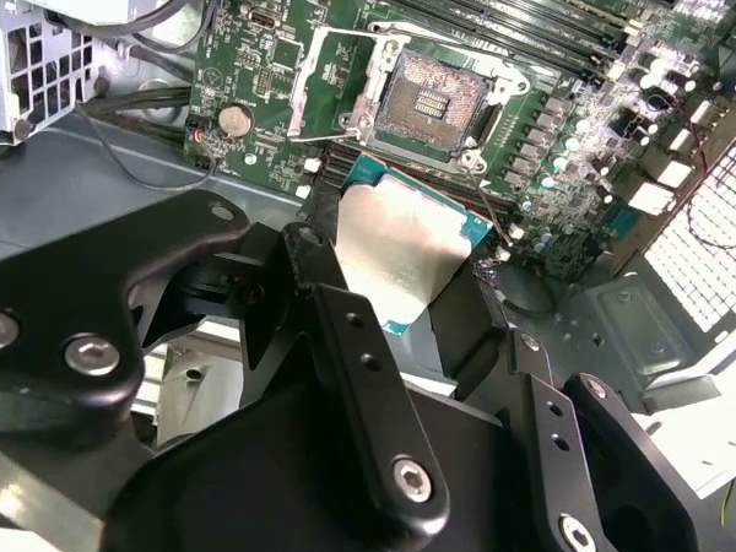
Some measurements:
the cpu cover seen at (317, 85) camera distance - 29.5 cm.
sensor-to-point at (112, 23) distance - 20.3 cm.
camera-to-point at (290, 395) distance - 7.6 cm.
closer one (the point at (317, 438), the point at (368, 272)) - The point at (317, 438).
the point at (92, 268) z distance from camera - 7.3 cm.
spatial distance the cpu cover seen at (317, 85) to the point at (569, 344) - 22.8 cm.
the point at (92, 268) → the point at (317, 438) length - 4.3 cm.
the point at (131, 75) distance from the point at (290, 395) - 31.0 cm.
